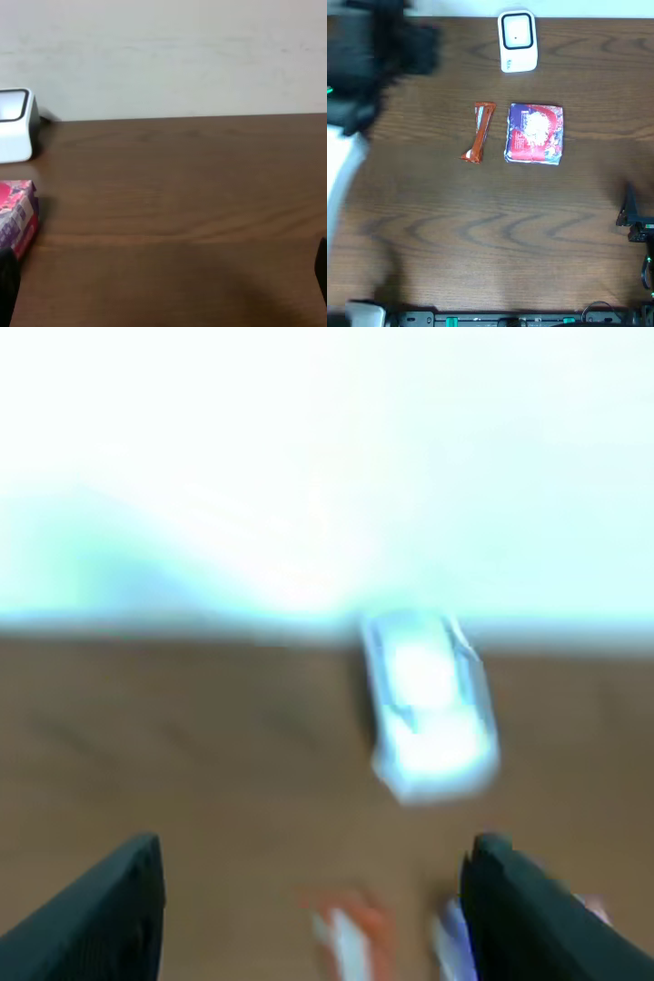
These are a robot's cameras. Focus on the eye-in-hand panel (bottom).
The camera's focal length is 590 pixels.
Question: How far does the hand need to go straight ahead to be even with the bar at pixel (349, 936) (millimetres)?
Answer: About 228 mm.

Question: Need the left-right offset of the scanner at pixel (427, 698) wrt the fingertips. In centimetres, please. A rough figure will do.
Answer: From here, 9 cm right.

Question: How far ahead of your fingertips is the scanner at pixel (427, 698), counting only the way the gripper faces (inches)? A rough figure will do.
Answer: Around 14 in to go.

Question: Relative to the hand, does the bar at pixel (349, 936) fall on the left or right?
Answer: Pretty sure it's right.

